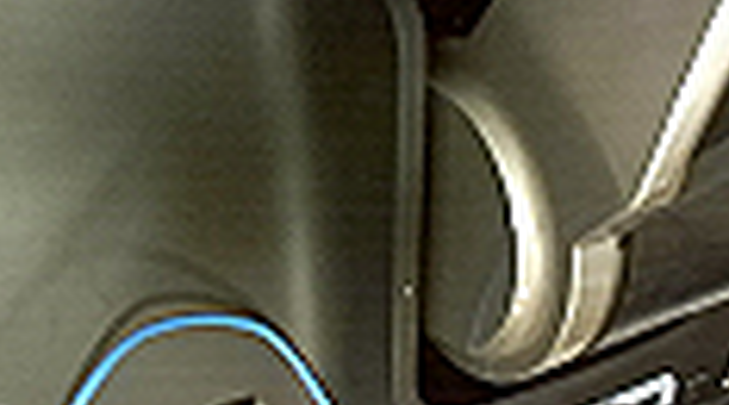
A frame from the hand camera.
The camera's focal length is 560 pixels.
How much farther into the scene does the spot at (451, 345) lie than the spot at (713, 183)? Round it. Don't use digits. seven centimetres
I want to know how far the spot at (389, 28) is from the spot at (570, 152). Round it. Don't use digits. seven centimetres
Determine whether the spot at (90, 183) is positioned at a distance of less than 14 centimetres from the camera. nope
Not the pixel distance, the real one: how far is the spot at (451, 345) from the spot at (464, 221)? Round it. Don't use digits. five centimetres
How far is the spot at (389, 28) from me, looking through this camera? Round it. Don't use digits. nineteen centimetres
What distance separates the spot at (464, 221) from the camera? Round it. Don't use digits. nineteen centimetres
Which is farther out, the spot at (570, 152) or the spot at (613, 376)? the spot at (613, 376)
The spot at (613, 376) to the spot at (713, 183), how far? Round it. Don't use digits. twenty-three centimetres
